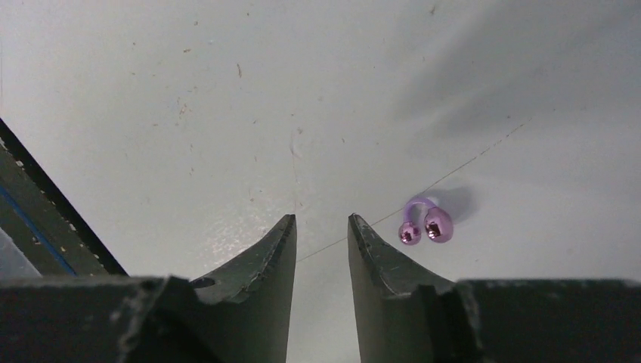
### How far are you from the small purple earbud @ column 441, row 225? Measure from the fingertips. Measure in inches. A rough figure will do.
3 inches

